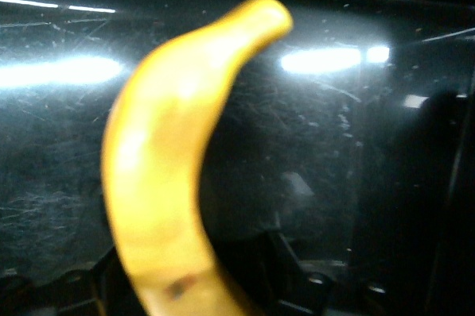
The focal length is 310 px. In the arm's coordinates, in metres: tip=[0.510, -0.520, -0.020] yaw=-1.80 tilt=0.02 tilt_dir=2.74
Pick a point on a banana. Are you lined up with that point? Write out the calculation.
Banana: at (166, 110)
Spot straight below the gripper: (203, 253)
Error right in the picture ≈ -0.008 m
Error up in the picture ≈ 0.078 m
Picture right, in the arm's axes = (cos(yaw), sin(yaw)) = (cos(-1.80), sin(-1.80)) = (-0.227, -0.974)
Picture up, in the arm's axes = (-sin(yaw), cos(yaw)) = (0.974, -0.227)
Move = error right × picture right + error up × picture up = -0.008 × (-0.227, -0.974) + 0.078 × (0.974, -0.227) = (0.078, -0.010) m
Goal = tip + move = (0.510, -0.520) + (0.078, -0.010) = (0.588, -0.530) m
Distance to move = √(0.078² + (-0.010)²) = 0.079 m
Lined up (within 0.02 m)? 0.079 ≥ 0.02, so no
